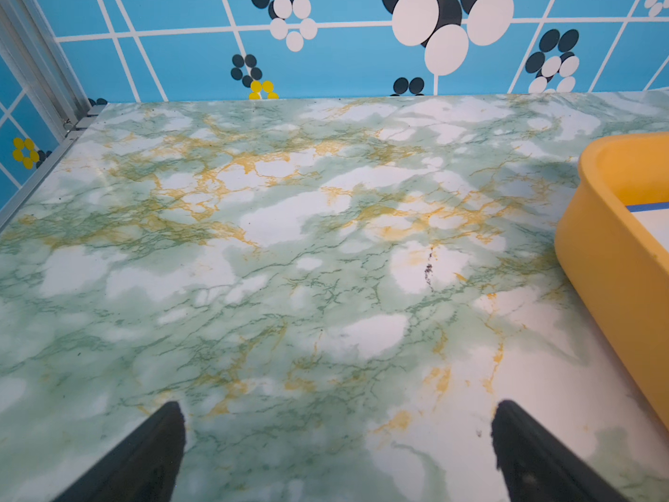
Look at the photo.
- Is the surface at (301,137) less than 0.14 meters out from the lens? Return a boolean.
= False
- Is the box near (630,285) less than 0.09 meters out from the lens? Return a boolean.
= False
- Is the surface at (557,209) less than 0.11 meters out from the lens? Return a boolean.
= False
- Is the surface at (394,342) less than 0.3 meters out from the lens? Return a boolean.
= True
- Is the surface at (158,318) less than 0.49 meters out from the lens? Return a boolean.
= True
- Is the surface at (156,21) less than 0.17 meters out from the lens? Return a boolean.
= False
